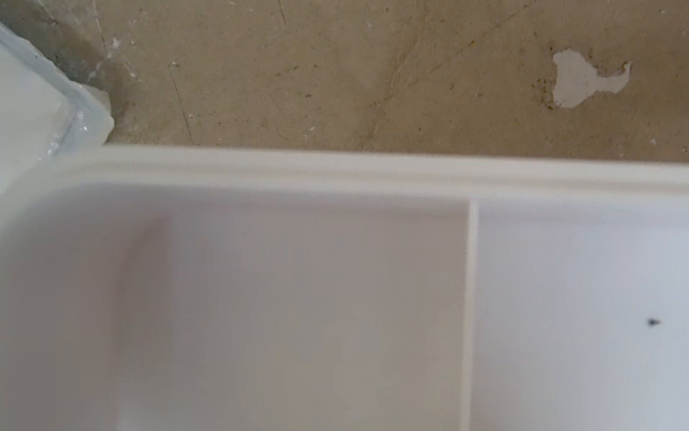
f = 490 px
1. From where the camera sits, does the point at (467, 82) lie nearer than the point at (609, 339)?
no
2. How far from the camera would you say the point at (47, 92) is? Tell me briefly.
About 23.9 centimeters from the camera.
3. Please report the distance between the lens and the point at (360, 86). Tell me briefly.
That's 20.8 centimeters.
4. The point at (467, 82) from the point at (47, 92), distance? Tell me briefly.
Just about 17.3 centimeters.
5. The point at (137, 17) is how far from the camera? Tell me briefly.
I'd say 23.7 centimeters.
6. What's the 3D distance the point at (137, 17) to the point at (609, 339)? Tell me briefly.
Just about 22.3 centimeters.
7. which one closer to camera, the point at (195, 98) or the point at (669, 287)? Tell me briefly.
The point at (669, 287), I think.
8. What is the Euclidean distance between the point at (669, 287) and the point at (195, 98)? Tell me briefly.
19.7 centimeters or so.
